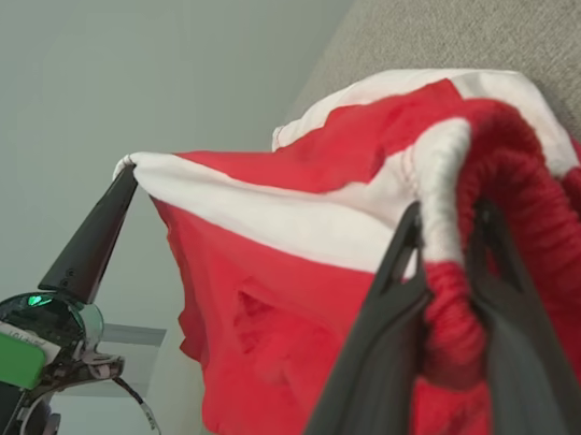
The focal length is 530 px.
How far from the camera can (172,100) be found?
2.342 ft

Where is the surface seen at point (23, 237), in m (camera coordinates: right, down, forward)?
(-0.376, 0.026, 0.880)

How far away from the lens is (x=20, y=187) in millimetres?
810

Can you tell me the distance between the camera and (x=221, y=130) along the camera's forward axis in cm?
75.0

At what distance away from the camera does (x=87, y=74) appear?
2.253 feet

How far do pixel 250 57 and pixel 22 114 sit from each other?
28.3 centimetres

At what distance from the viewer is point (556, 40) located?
156 mm

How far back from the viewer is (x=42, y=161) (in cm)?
78.0

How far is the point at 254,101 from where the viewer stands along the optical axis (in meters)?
0.72

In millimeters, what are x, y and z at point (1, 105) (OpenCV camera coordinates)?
(-337, -136, 716)

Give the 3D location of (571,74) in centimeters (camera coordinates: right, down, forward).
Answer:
(8.6, -4.4, 14.7)

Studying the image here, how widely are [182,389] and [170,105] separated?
0.36 meters

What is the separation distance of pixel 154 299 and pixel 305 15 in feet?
1.95

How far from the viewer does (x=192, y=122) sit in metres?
0.74

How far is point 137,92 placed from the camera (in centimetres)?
70.7
